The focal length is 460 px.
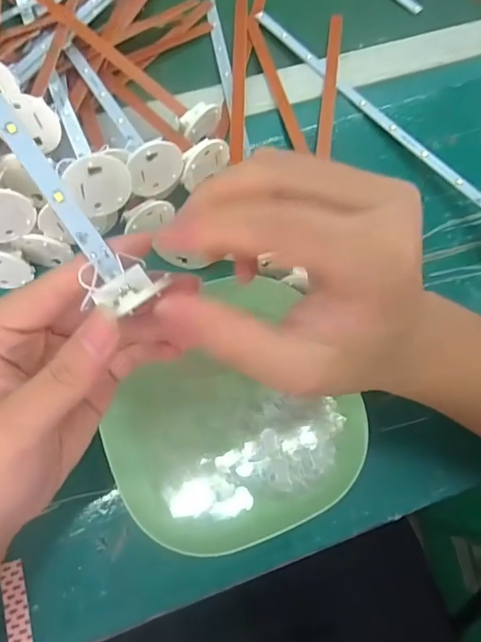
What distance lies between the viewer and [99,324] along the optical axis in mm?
163

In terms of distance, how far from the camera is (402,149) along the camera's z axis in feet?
1.160

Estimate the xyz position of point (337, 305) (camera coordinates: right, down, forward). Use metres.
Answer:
(0.033, -0.006, 0.160)

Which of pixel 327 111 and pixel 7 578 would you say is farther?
pixel 327 111

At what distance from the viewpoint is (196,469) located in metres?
0.270

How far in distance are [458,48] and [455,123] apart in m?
0.090

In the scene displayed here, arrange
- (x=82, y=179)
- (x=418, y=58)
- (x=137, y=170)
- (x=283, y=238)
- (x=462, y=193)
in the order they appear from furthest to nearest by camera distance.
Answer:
(x=418, y=58) → (x=462, y=193) → (x=137, y=170) → (x=82, y=179) → (x=283, y=238)

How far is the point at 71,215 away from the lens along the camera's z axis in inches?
7.19

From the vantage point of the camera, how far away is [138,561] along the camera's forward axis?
0.258 meters

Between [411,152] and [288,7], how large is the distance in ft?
0.892

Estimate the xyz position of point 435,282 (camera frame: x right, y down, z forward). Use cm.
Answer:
(13.5, -2.8, 32.5)

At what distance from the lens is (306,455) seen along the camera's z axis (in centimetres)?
27.0

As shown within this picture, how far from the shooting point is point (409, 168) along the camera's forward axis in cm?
34.9

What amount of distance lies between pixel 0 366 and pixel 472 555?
0.868 m

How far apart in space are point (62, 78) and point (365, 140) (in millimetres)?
239

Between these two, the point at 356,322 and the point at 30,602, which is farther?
the point at 30,602

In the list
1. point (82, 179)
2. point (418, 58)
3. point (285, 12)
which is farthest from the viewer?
point (285, 12)

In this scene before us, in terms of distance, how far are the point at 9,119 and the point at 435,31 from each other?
0.402 meters

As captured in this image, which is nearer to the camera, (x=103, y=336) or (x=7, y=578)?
(x=103, y=336)

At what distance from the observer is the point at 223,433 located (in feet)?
0.914

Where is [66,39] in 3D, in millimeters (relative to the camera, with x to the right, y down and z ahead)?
(-131, -212, 329)

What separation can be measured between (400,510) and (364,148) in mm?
257

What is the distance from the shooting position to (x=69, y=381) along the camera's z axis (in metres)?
0.163
